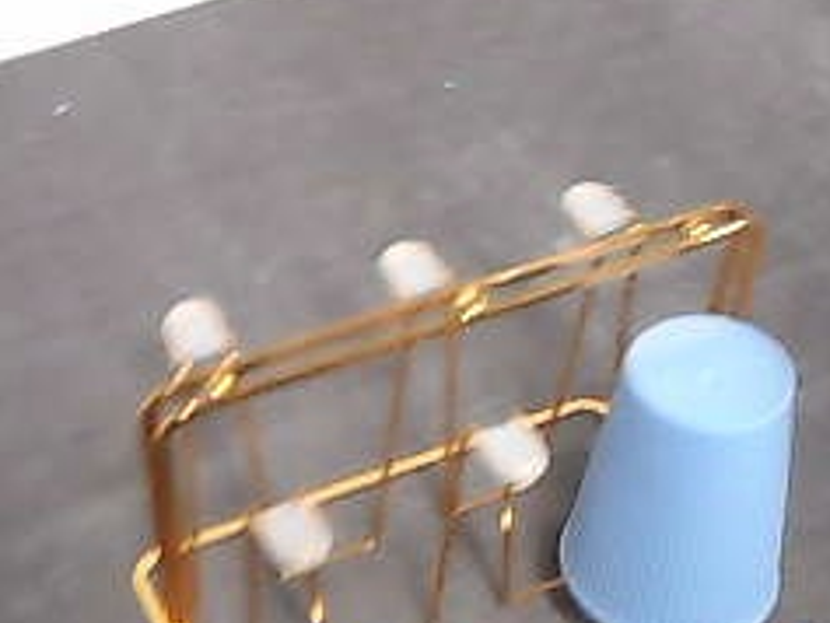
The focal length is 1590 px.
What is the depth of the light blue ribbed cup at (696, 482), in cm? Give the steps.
Physical size: about 7.1 cm
Edge pixels: (585, 473), (787, 491)
Size in the image = sqrt((787 - 585)^2 + (491 - 473)^2) = 203 px
Depth = focal length * physical size / size in the image = 1590 * 7.1 / 203 = 55.6 cm
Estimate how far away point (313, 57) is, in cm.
90.3
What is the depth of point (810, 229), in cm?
80.3
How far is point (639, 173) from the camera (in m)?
0.832
